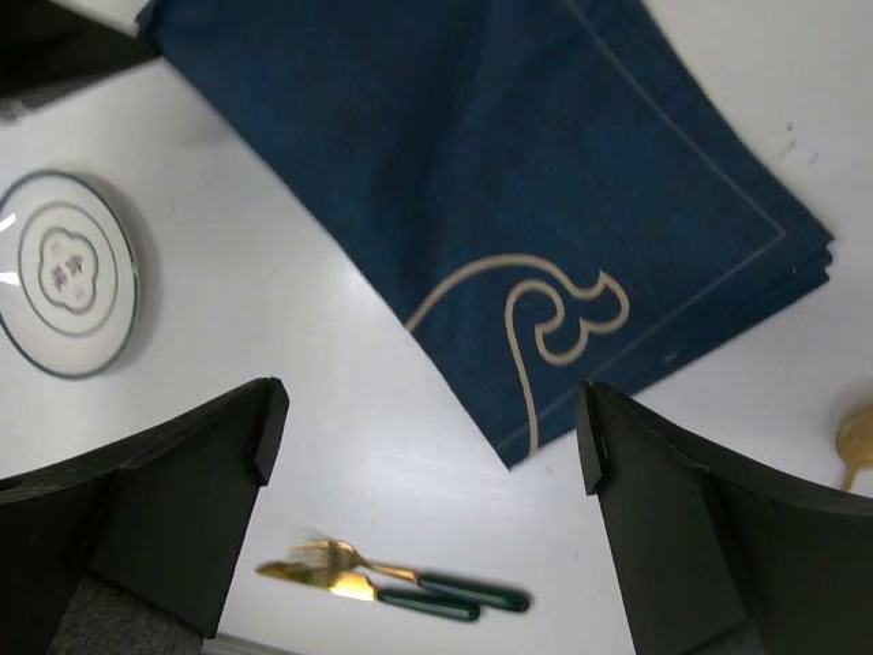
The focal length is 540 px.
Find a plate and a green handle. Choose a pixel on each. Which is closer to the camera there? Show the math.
Plate: pixel (68, 269), depth ~ 47.3 cm
Green handle: pixel (446, 607), depth ~ 39.1 cm
Depths: 39.1 < 47.3
Closer to the camera: green handle
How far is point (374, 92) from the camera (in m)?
0.36
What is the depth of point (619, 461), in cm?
11.9
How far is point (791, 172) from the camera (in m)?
0.29
